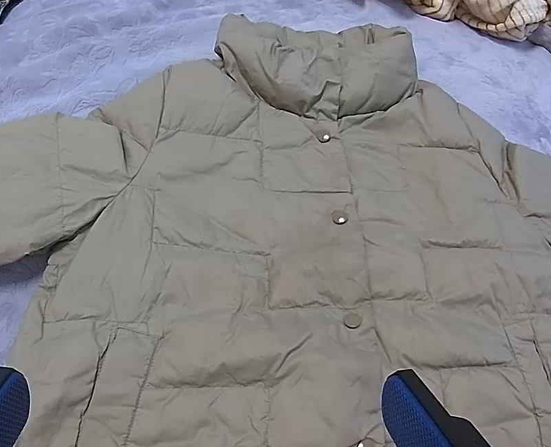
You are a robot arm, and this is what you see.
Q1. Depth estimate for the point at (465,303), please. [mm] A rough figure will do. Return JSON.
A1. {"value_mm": 350}

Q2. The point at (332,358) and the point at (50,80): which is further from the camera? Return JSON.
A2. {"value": "point at (50,80)"}

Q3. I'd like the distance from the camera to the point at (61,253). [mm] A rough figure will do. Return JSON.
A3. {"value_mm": 338}

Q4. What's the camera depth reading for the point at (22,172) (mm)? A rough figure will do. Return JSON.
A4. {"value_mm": 352}

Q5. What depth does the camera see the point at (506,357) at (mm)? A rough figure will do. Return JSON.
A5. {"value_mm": 326}

